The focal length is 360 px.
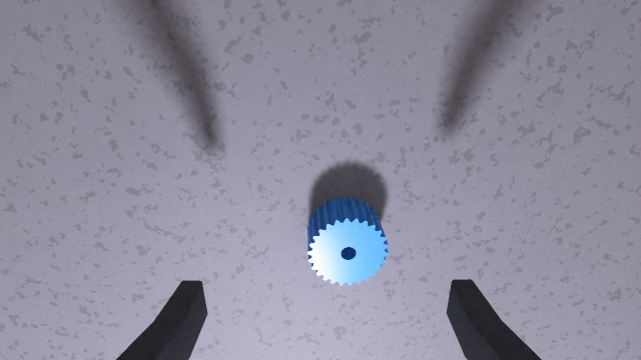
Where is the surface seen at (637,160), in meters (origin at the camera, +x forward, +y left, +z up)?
(0.172, -0.150, 0.009)

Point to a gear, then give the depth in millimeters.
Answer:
[342, 233], 156 millimeters

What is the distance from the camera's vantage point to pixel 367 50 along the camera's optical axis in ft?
0.482

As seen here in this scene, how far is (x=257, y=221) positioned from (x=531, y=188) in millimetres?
133

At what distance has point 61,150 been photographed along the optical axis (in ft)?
0.519

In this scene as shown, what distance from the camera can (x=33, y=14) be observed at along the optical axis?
137 mm

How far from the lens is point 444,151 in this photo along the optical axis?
0.166 meters

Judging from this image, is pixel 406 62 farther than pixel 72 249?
No

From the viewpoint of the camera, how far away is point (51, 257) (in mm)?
180

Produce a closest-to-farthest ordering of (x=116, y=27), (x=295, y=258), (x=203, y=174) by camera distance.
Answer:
(x=116, y=27) → (x=203, y=174) → (x=295, y=258)

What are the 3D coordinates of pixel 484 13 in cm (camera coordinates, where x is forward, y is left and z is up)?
(14.3, -6.4, 6.6)

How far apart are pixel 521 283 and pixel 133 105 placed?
213mm

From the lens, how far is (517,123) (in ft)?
0.531

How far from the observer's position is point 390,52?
0.484 ft

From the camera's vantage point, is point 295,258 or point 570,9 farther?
point 295,258

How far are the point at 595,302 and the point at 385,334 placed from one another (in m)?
0.121

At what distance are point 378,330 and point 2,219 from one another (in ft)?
0.649

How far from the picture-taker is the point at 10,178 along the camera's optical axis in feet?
0.533
